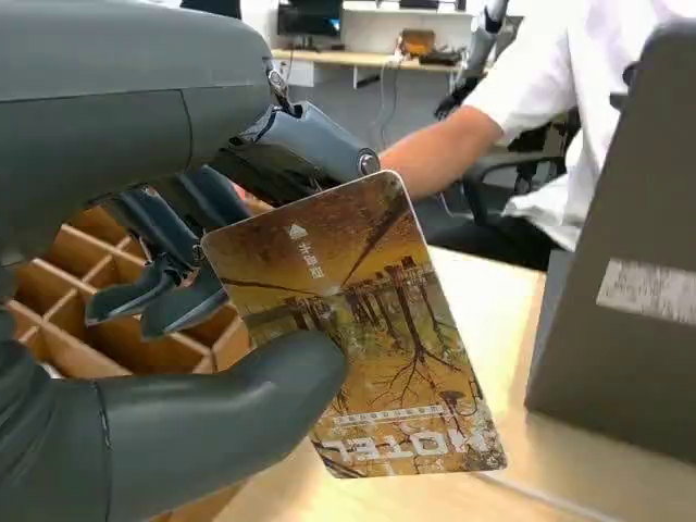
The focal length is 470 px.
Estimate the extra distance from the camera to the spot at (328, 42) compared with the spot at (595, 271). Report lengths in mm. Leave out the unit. 2508
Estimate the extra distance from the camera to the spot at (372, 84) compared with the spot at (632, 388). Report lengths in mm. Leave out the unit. 2348
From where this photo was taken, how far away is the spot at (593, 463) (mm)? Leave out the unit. 286
